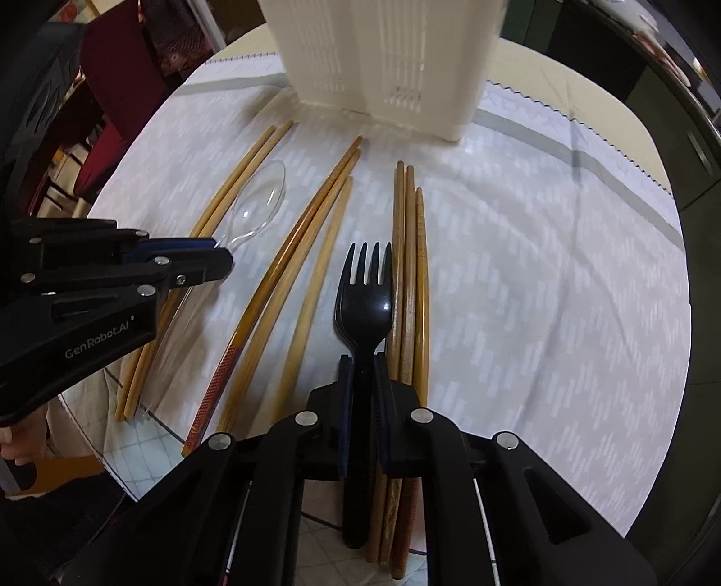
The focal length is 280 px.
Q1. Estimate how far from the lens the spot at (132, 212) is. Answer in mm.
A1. 173

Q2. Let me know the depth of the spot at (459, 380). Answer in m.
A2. 0.124

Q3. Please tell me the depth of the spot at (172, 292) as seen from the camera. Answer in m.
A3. 0.148

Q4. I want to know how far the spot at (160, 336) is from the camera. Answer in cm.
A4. 14.5

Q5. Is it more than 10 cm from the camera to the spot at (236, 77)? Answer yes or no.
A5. yes

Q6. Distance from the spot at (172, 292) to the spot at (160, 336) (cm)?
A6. 2.9

